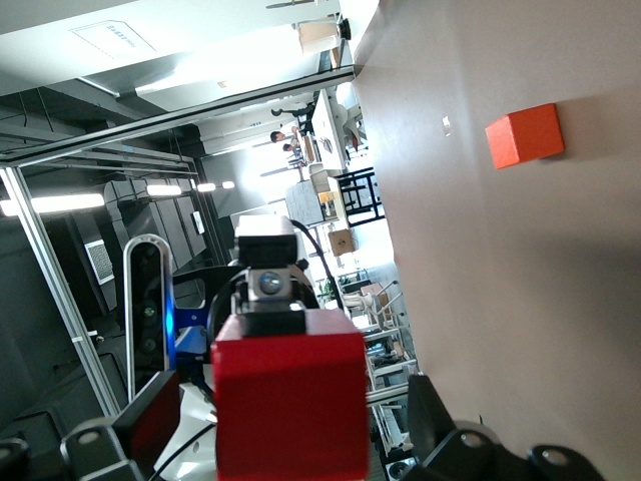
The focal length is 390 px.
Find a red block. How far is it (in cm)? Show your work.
Pixel: (524, 135)
Edges: (518, 111), (531, 159)
Apparent span = sqrt((531 - 518)**2 + (159 - 111)**2) = 50 px
Actual span ~ 4.7 cm
Distance = focal length * actual span / apparent span = 390 * 4.7 / 50 = 36.7 cm
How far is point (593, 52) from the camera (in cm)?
30.6
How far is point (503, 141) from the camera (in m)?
0.385
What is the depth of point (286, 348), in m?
0.131
